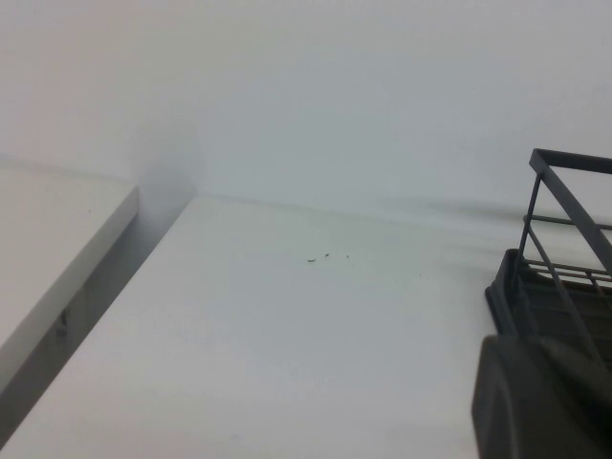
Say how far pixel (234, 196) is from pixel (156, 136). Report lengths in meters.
about 0.101m
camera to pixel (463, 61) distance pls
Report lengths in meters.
about 0.523m
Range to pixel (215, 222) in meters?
about 0.579m
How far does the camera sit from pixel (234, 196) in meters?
about 0.625m
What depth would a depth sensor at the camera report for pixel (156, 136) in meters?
about 0.603m
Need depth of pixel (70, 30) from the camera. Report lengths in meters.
about 0.559m
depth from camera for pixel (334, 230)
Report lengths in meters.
about 0.589m
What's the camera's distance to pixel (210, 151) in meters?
about 0.603m
